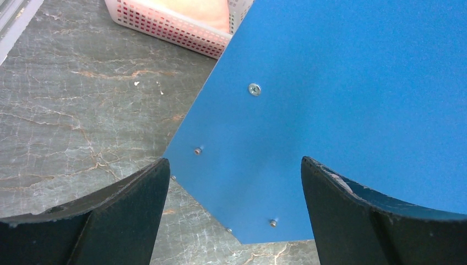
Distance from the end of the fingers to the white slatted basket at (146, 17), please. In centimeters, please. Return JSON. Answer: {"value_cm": 40.9}
